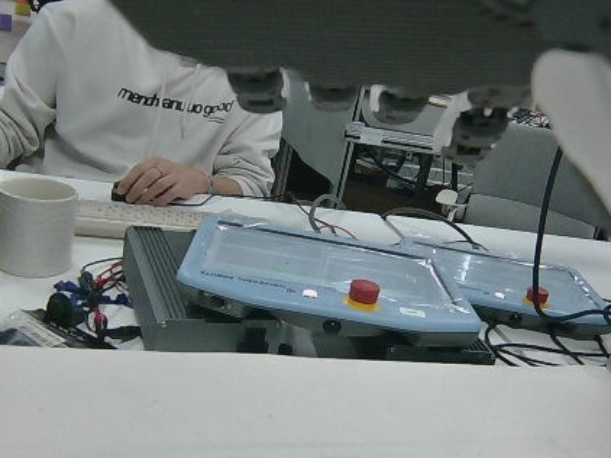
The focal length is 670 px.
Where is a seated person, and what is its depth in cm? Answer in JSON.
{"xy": [133, 103], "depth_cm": 129.0}
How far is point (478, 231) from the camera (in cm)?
132.1
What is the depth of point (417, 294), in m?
0.70
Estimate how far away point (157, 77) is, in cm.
130.0
